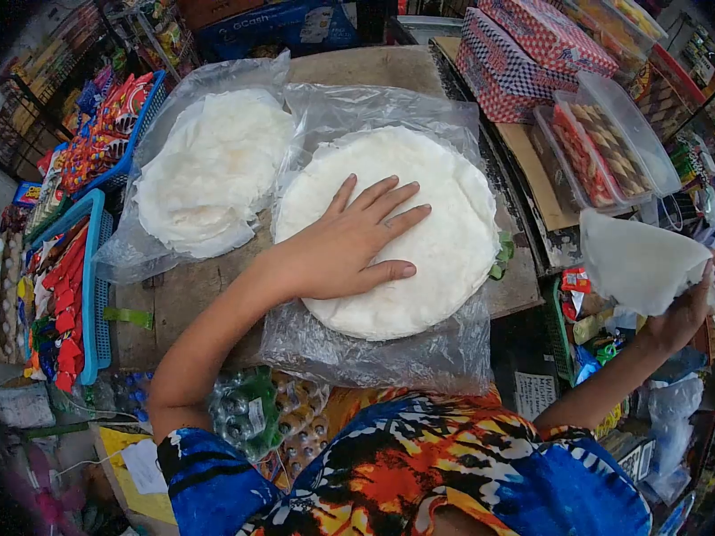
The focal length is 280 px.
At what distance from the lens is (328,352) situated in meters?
0.269

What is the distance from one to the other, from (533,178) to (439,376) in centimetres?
28.4

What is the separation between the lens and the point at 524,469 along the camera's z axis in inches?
5.18

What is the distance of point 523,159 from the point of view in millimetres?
311

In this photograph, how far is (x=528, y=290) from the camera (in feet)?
0.945

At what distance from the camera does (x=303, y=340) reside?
270 millimetres

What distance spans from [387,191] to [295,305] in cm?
14.8

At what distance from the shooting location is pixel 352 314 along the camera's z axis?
253mm

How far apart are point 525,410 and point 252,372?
2.707 ft

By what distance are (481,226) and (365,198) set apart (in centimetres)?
12.9

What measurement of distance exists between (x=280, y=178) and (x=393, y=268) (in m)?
0.170

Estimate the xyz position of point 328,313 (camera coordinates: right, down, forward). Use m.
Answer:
(-0.028, 0.043, 0.258)

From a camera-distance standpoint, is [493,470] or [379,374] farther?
[379,374]

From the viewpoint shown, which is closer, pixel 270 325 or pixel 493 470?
pixel 493 470

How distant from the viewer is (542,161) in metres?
0.308

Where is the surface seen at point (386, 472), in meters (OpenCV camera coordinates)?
(0.019, 0.149, 0.159)

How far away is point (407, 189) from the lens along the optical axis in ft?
0.887

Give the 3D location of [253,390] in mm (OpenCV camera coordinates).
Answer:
(-220, 256, 507)

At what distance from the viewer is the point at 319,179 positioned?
0.947 feet

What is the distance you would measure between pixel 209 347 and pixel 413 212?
0.226 m
